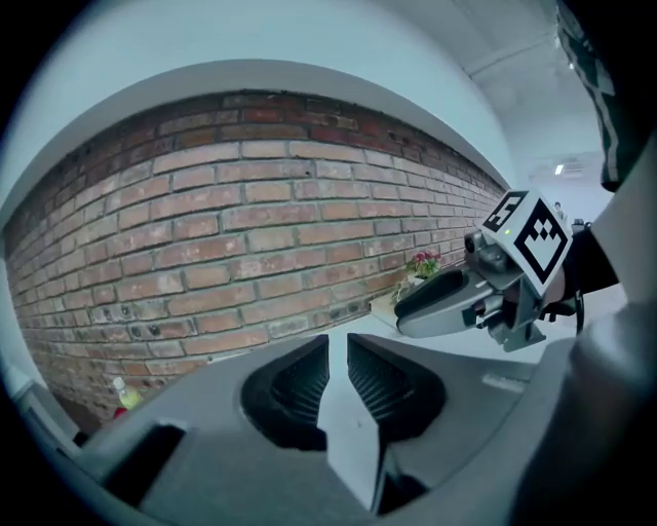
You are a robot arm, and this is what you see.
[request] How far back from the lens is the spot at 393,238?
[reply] ~19.7 inches
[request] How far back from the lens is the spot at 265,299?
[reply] ~14.1 inches
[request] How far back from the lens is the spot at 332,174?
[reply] ~15.6 inches
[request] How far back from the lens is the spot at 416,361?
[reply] ~2.5 inches
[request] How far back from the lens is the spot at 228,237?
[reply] ~12.3 inches
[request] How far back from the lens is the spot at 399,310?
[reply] ~7.2 inches
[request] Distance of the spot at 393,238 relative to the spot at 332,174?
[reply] ~11.2 inches
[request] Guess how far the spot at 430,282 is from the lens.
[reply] ~7.2 inches
